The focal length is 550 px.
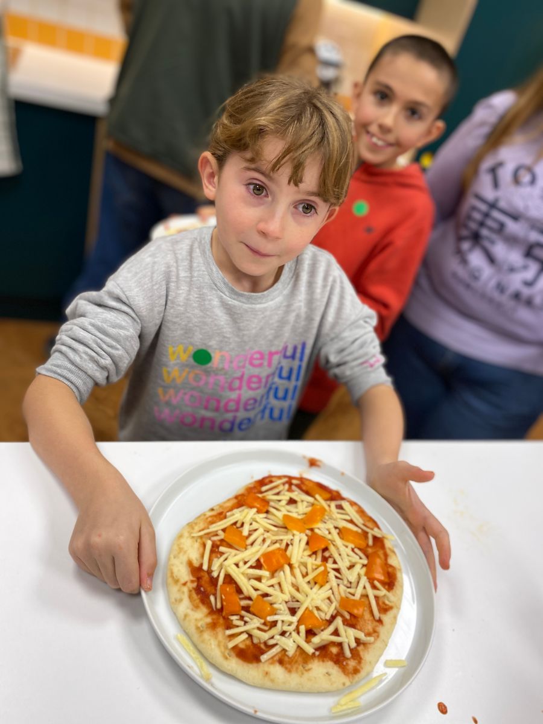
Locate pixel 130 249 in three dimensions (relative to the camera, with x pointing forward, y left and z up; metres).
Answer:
(2.04, 0.52, 0.42)

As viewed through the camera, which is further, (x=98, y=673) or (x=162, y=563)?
(x=162, y=563)

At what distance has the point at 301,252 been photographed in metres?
0.86

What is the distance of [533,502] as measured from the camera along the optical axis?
0.96m

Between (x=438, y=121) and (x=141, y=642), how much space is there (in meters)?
1.13

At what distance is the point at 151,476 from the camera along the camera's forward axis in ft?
2.72

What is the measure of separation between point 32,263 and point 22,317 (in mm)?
282

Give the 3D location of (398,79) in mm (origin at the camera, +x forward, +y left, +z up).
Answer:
(1059, -245, 544)

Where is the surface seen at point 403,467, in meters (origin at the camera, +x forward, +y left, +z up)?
(0.83, -0.20, -0.16)

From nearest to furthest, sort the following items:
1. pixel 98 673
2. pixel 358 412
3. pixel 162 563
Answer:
pixel 98 673, pixel 162 563, pixel 358 412

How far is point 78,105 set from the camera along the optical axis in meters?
2.07

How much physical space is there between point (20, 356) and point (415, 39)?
200 centimetres

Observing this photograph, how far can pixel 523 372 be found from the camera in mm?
1505

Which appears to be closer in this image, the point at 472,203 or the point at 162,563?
the point at 162,563

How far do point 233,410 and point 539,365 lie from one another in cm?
93

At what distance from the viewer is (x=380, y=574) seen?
28.7 inches

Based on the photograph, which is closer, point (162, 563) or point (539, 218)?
point (162, 563)

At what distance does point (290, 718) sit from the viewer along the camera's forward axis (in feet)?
1.91

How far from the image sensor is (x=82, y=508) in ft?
2.28

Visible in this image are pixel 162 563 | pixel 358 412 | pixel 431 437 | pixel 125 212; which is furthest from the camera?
pixel 125 212

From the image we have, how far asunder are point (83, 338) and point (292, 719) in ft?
1.77

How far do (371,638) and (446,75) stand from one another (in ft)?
3.41

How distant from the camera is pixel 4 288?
98.2 inches
